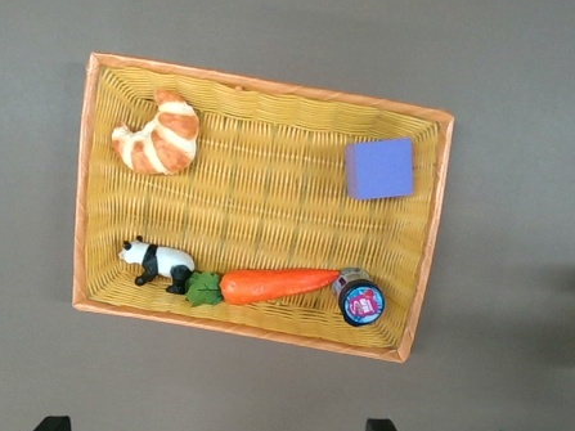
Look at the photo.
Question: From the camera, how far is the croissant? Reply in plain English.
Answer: About 55.0 cm from the camera.

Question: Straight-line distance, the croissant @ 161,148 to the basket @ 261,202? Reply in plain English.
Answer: Around 13.7 cm, point to point.

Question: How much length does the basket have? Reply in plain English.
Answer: around 39.7 cm

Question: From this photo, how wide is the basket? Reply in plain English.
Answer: About 27.8 cm.

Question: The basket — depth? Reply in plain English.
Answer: Roughly 60.7 cm.

